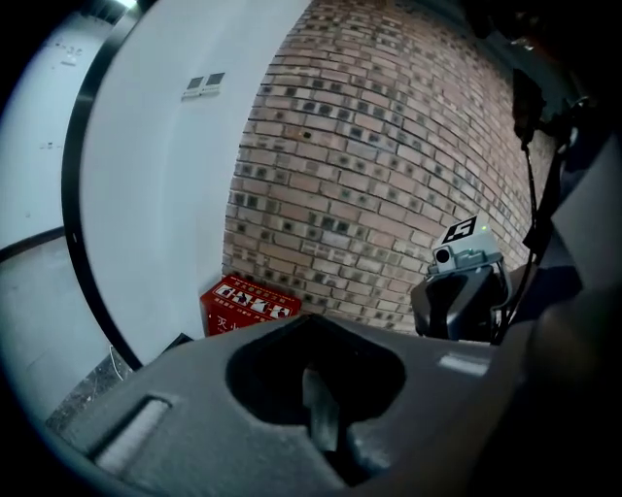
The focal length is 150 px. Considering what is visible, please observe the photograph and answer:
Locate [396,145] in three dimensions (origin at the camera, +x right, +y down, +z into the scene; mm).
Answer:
(325, -381, 453)

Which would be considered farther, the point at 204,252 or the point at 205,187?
the point at 204,252

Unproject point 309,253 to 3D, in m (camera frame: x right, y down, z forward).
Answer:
(-0.005, 0.038, 0.603)

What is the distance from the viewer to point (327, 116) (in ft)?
1.468

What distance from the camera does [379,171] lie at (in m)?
0.490

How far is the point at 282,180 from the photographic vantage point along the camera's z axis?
0.528m

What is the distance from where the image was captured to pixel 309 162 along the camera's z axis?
1.649 feet

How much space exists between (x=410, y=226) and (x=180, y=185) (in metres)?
0.889

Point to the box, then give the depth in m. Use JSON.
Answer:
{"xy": [250, 303], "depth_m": 0.521}

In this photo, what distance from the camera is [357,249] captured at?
58.2cm

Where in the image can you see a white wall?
(156, 193)

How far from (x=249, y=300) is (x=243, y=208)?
0.375 meters

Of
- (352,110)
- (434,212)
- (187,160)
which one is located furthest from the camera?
(434,212)

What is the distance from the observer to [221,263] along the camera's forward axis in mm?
652

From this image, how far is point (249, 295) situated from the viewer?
0.555 meters

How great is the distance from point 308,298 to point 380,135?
2.469ft

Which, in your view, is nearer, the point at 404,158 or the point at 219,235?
the point at 404,158

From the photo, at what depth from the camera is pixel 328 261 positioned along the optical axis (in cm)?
60.6

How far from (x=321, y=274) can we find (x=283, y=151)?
51.8 centimetres
